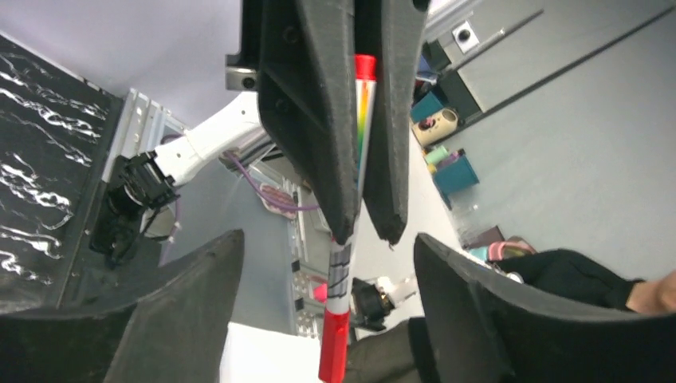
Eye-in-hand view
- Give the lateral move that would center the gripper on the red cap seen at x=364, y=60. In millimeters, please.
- I'd say 13mm right.
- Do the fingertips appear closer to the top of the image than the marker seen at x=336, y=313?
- Yes.
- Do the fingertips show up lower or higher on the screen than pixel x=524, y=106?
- The fingertips are lower in the picture.
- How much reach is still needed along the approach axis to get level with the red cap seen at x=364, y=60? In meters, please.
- About 0.024m.
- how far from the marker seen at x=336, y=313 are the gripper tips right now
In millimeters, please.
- I'd put it at 32mm.
